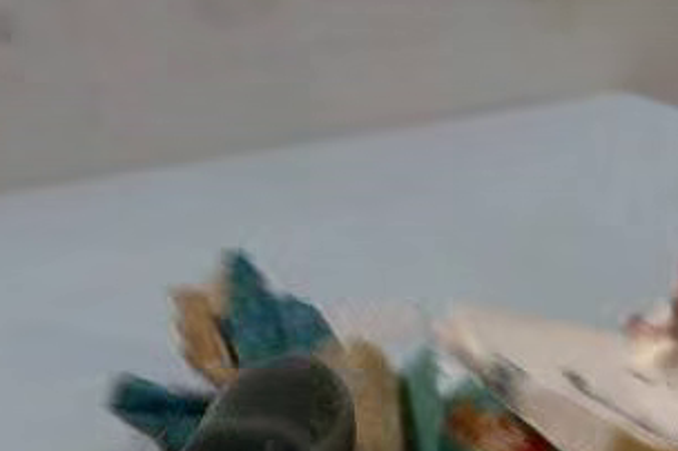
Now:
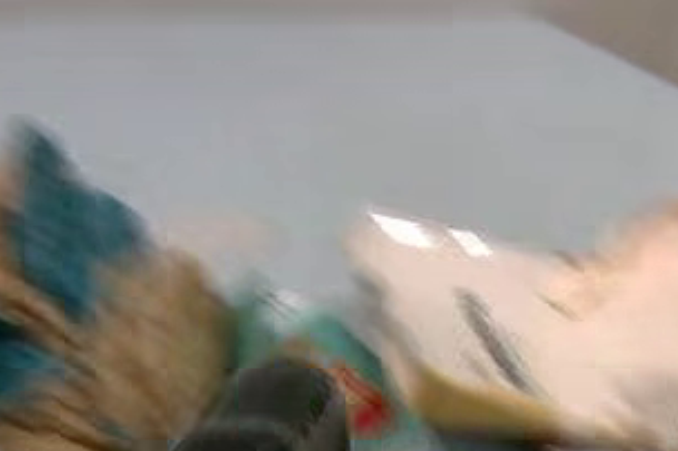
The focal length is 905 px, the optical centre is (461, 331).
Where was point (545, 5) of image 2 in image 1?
[633, 81]
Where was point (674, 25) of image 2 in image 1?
out of view
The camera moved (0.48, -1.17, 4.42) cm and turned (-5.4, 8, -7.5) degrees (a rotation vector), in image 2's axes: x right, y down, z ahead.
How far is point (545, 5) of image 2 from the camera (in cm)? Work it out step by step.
Same point in image 1: (633, 81)
Lens distortion: small
Without the rotation = (633, 81) rotated by (5.4, -8, 7.5) degrees = (545, 9)
Parallax in y = 9 - 5 = 4 px, too small to triangulate
Depth by eye: about 85.8 cm
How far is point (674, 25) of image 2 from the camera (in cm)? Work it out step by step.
Same point in image 1: out of view, so can't triangulate
Depth by eye: about 89.7 cm
